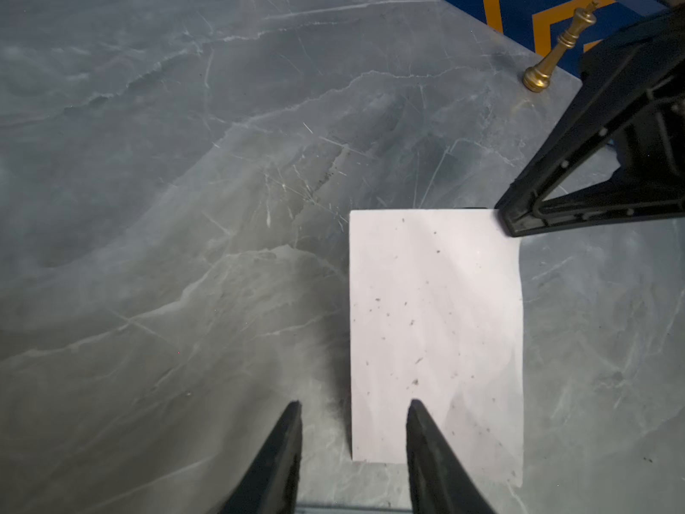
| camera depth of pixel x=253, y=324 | 17.2 centimeters |
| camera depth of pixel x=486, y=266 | 13.8 centimeters |
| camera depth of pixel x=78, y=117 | 20.3 centimeters |
